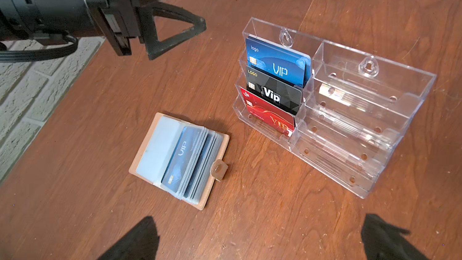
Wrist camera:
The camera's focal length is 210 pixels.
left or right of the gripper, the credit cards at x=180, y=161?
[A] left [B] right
A
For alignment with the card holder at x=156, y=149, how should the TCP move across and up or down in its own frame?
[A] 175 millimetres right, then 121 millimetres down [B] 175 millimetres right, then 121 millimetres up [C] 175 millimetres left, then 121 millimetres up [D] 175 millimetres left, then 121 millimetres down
D
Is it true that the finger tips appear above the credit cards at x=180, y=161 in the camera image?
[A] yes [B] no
B
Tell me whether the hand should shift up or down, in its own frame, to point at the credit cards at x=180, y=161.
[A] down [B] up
A
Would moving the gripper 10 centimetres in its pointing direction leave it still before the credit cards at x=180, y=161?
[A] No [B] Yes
B
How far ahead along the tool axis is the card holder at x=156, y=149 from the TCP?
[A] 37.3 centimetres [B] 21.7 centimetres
B
